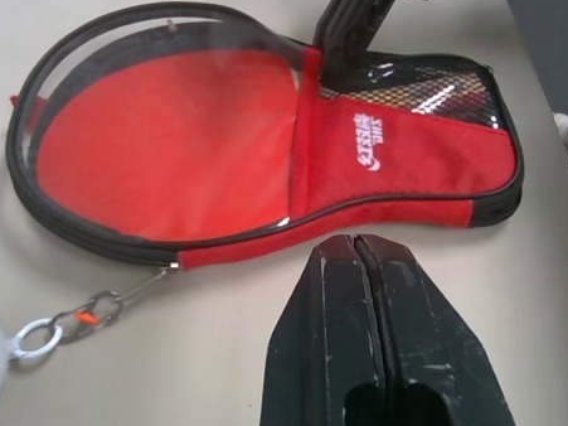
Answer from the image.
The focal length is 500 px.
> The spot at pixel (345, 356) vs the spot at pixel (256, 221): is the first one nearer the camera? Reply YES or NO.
YES
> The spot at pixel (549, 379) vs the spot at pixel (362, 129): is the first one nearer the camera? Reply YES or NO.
YES
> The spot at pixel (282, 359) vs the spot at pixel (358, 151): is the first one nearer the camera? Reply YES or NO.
YES
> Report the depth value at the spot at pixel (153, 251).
approximately 230 mm
